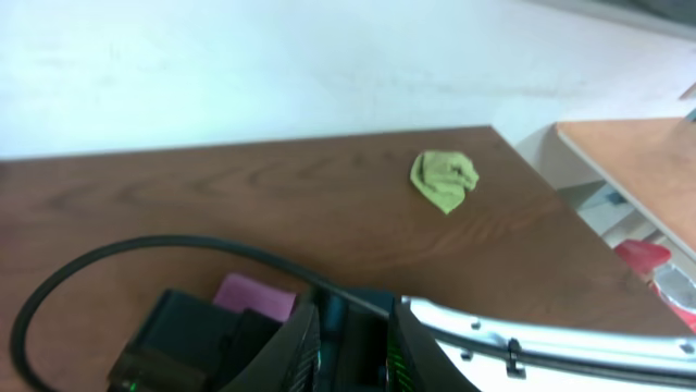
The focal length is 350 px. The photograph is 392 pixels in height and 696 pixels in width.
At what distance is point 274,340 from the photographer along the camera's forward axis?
0.07 metres

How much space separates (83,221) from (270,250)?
0.27 metres

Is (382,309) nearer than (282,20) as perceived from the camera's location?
Yes

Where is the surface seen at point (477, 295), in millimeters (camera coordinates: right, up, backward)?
(231, -180, -640)

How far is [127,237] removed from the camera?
51.0cm

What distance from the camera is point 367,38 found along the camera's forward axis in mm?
679

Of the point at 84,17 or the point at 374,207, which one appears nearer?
the point at 84,17

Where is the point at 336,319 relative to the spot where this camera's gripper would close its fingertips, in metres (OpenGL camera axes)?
(-0.006, -0.029, -0.085)

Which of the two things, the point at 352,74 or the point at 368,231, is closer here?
the point at 368,231

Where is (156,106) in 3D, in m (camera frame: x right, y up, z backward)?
(-0.332, 0.154, -0.597)

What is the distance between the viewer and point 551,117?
1.21m

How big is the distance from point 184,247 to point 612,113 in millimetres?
1627

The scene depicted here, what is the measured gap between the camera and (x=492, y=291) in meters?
0.66

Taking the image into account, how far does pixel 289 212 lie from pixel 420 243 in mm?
256

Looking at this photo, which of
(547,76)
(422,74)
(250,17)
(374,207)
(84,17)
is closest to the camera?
(84,17)

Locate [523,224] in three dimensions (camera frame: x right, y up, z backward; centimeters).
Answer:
(40.3, -6.6, -82.0)

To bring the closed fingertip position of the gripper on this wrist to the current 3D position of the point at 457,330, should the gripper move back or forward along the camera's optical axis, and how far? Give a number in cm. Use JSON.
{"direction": "forward", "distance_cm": 7.8}

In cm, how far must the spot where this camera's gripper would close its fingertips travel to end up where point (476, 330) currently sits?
10.7

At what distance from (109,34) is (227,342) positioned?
0.51 m

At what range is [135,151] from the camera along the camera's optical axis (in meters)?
0.62

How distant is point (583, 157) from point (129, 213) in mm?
1275

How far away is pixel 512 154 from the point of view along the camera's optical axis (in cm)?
102.6

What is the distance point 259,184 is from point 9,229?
0.35 meters

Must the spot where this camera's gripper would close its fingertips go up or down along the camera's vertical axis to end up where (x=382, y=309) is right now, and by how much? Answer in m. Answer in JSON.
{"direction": "down", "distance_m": 0.025}

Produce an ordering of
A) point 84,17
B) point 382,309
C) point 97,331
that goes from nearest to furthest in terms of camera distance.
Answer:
point 382,309 < point 97,331 < point 84,17

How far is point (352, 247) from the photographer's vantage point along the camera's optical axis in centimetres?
62.5

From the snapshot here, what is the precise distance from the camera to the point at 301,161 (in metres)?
0.73
